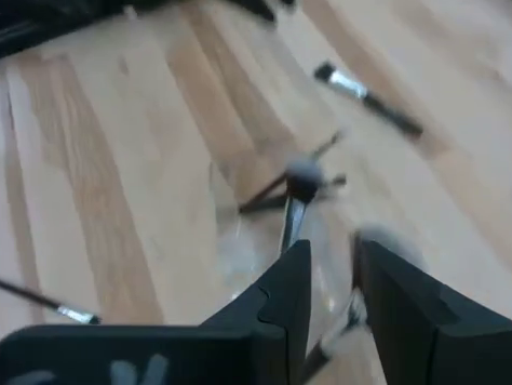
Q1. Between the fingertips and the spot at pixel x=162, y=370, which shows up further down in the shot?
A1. the spot at pixel x=162, y=370

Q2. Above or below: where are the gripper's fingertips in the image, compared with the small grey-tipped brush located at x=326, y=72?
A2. below

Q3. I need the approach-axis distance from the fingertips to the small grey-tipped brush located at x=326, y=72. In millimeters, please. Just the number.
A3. 291

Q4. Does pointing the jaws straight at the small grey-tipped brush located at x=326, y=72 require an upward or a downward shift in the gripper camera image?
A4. up

